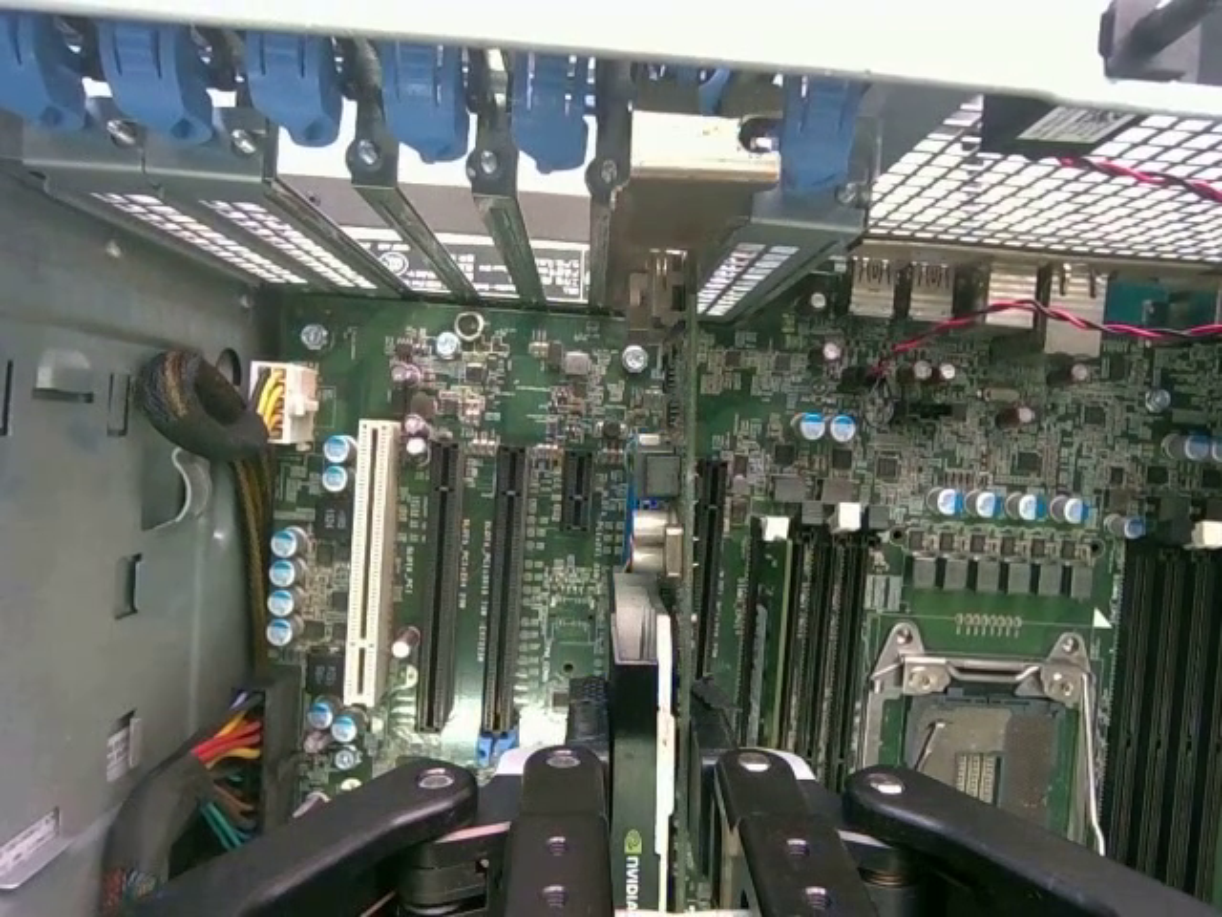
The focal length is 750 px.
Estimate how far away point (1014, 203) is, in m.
0.17
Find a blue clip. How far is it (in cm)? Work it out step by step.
Location: (422, 98)
Edges: (383, 105), (465, 98)
Size in pixels = sqrt((465 - 383)^2 + (105 - 98)^2) = 82 px
Real size ≈ 1.2 cm
Distance = focal length * real size / size in pixels = 750 * 1.2 / 82 = 11.0 cm
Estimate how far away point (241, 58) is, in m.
0.12
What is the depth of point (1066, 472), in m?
0.24
